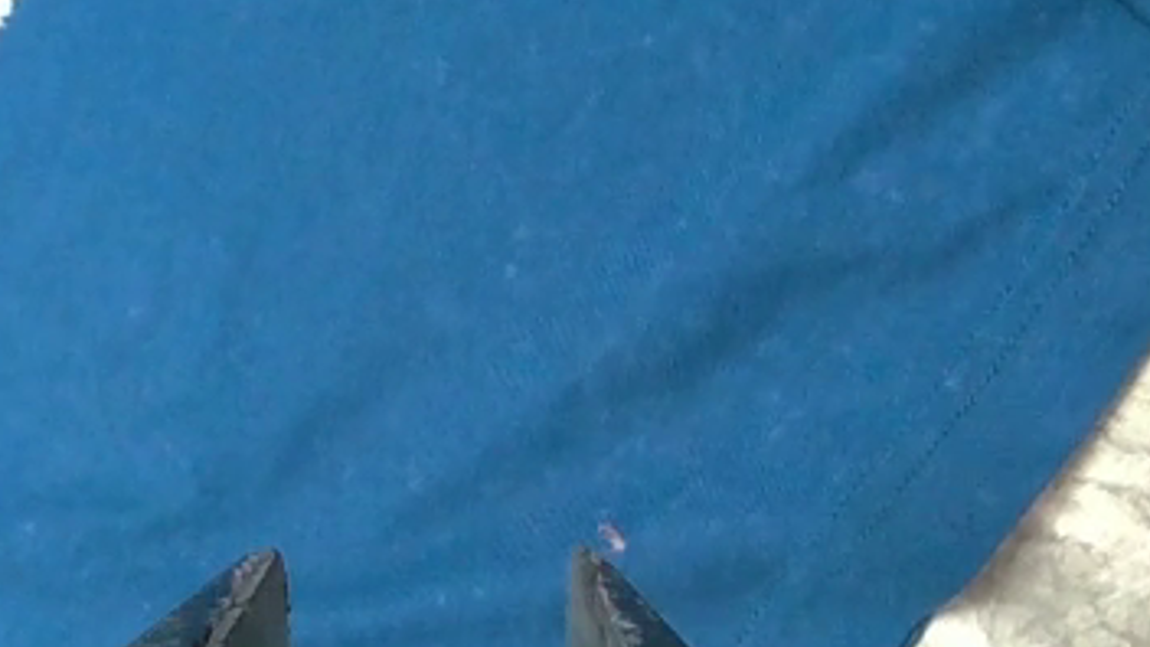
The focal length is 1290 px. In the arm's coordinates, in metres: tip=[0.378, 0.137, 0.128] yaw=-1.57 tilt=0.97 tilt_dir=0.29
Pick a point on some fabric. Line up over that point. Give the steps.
Fabric: pixel (661, 109)
Going straight down, the gripper lands at: (669, 542)
Gap right in the image ≈ -0.001 m
Gap up in the image ≈ 0.086 m
Image right, in the arm's axes = (cos(yaw), sin(yaw)) = (cos(-1.57), sin(-1.57)) = (0.001, -1.000)
Image up, in the arm's axes = (-sin(yaw), cos(yaw)) = (1.000, 0.001)
Move = gap right · image right + gap up · image up = -0.001 · (0.001, -1.000) + 0.086 · (1.000, 0.001) = (0.086, 0.001) m
Target = tip + move = (0.378, 0.137) + (0.086, 0.001) = (0.464, 0.138) m
Distance to move = √(0.086² + 0.001²) = 0.086 m
Lined up already (within 0.02 m)? 0.086 ≥ 0.02, so no
